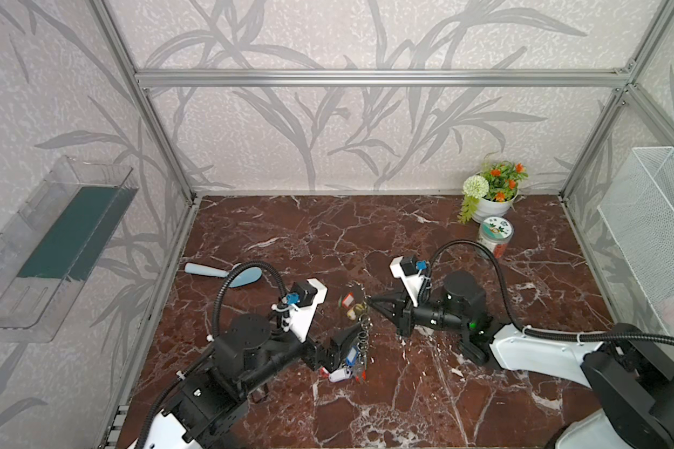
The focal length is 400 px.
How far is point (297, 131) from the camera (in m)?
1.12
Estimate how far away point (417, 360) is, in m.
0.91
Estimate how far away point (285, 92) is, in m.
1.02
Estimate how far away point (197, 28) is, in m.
0.90
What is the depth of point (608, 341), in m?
0.51
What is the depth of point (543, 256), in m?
1.10
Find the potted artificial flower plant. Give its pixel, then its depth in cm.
(491, 191), 106.6 cm
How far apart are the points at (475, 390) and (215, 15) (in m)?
1.00
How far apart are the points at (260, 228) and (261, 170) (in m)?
0.19
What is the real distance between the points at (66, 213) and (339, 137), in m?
0.67
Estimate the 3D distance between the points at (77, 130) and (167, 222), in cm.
40.6
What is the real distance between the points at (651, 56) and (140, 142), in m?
1.26
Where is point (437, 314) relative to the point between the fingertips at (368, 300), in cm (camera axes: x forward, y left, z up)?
-6.8, -12.7, -1.4
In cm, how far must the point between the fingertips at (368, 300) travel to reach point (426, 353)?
22.5
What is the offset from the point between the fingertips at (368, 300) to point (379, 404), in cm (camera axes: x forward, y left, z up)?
3.4, -2.3, -22.6
